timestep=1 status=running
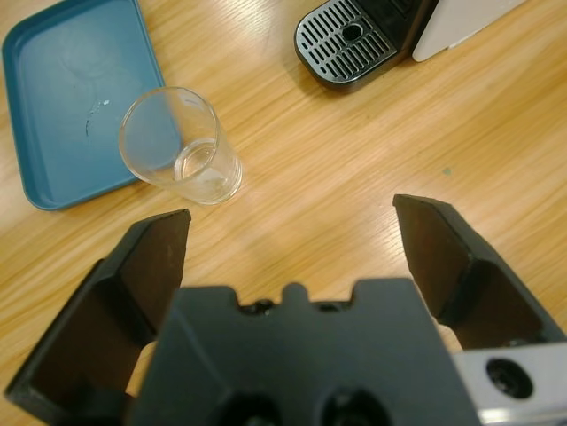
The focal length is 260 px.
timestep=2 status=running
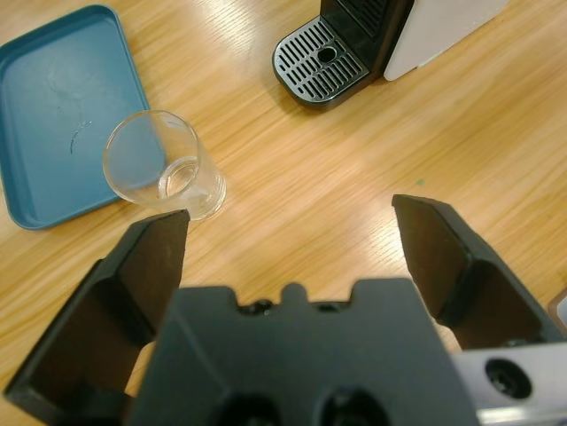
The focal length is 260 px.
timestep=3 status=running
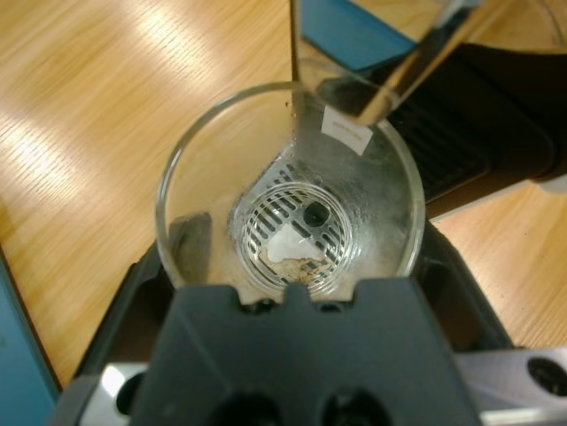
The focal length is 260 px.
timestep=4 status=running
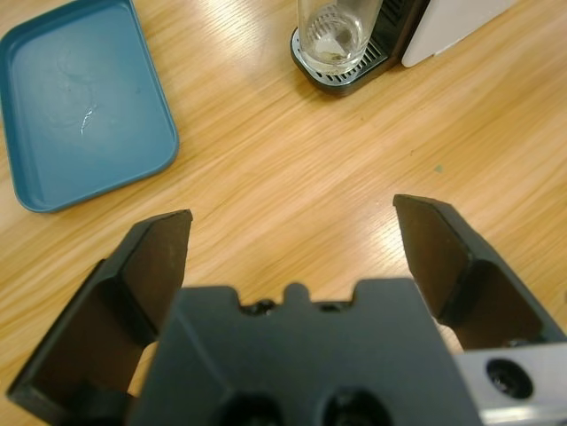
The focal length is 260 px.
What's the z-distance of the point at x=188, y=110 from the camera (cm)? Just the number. 27.8
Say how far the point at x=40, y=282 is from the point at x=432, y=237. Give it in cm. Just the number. 33.6
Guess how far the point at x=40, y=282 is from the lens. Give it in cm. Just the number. 25.1
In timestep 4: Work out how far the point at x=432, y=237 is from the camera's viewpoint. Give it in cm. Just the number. 9.0
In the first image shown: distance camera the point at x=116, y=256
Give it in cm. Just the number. 7.8
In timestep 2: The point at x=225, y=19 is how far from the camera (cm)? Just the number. 30.1
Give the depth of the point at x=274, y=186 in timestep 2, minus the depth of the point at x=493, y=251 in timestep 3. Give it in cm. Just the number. 9.6
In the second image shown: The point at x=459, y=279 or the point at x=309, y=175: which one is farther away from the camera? point at x=309, y=175
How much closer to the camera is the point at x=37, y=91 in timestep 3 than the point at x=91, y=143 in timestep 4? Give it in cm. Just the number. 7.1
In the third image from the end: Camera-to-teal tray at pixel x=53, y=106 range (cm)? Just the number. 28.6
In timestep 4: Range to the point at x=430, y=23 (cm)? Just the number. 22.5
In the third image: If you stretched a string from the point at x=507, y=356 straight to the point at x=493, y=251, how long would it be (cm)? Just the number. 16.2
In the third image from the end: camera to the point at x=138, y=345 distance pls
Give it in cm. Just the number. 8.2
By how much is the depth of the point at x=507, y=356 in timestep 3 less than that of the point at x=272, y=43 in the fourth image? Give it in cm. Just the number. 24.4
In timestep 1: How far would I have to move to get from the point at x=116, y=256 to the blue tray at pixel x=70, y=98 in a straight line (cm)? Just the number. 31.3
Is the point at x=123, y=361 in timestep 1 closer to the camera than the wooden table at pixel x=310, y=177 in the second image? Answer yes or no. yes
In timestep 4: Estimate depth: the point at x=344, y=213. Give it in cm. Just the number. 26.0
